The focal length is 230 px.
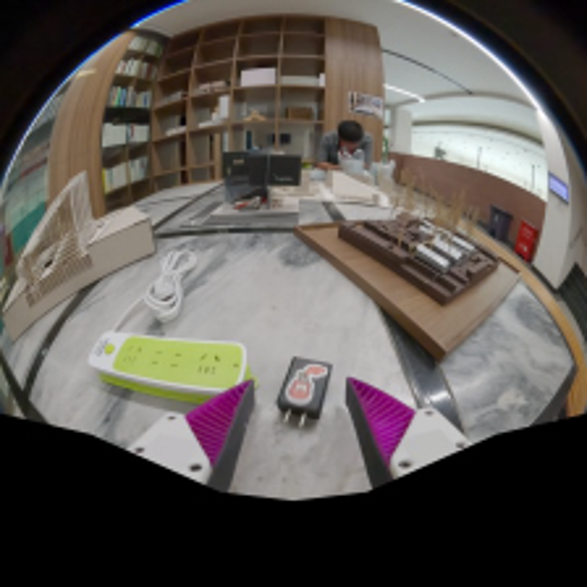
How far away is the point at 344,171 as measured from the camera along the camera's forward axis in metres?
1.47

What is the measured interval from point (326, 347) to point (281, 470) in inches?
5.80

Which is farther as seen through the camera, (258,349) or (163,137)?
(163,137)

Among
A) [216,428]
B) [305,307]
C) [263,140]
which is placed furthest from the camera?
[263,140]

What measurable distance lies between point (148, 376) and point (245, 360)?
0.326 ft

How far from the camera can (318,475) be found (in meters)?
0.14

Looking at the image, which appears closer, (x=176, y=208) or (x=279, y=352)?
(x=279, y=352)

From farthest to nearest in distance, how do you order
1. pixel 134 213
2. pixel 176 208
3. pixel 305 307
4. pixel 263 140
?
pixel 263 140
pixel 176 208
pixel 134 213
pixel 305 307

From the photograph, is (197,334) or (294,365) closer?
(294,365)

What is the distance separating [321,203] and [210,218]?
0.43m

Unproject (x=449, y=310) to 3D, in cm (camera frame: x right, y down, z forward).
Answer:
(24.7, 2.8, 30.3)

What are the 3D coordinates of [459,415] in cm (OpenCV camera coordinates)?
(17.6, 13.0, 16.4)

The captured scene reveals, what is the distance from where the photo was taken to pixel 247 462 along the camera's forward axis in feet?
0.48

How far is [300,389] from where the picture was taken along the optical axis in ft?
0.58

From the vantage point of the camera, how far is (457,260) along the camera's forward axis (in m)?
0.38

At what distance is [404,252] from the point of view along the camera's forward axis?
0.41m

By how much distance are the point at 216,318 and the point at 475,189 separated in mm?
6141

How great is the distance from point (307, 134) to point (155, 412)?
20.515 feet

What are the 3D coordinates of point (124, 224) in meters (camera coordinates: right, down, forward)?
(-0.394, -0.160, 0.404)

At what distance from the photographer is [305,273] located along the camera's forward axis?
0.39 metres

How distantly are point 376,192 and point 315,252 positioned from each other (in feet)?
2.34

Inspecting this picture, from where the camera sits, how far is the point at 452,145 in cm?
415.8

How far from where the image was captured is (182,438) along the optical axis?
0.08 metres
